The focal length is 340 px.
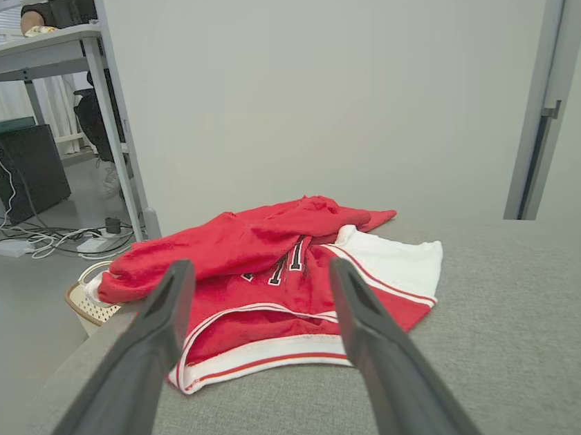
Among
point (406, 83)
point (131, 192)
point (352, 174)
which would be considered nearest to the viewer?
point (406, 83)

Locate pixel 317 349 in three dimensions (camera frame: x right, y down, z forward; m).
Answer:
(0.021, 0.102, 0.255)

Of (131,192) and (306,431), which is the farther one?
(131,192)

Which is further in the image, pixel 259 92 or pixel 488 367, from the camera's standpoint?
pixel 259 92

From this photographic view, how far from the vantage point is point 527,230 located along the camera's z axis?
453 millimetres

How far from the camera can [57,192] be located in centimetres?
196.8

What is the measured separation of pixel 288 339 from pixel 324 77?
0.671m

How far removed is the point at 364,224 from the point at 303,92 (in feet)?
1.463

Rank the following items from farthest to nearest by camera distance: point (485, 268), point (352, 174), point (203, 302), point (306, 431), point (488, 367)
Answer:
point (352, 174) → point (485, 268) → point (203, 302) → point (488, 367) → point (306, 431)

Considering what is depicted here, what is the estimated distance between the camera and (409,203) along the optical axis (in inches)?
33.31

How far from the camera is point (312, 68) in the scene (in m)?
0.786

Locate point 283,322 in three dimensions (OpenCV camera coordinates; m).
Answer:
(-0.006, 0.086, 0.271)

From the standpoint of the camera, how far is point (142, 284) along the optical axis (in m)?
0.340

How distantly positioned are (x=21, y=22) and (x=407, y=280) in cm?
153.3

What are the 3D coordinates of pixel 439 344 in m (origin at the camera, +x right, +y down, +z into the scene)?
(0.116, 0.099, 0.264)

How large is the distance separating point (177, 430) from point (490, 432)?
199mm

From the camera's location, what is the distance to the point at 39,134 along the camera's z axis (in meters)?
1.787

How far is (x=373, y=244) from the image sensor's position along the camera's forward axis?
1.339 feet

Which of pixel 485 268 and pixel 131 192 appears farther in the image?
pixel 131 192

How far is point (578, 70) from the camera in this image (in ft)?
2.194

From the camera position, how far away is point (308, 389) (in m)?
0.235

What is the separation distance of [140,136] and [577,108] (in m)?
1.017

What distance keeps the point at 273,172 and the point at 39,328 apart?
33.58 inches
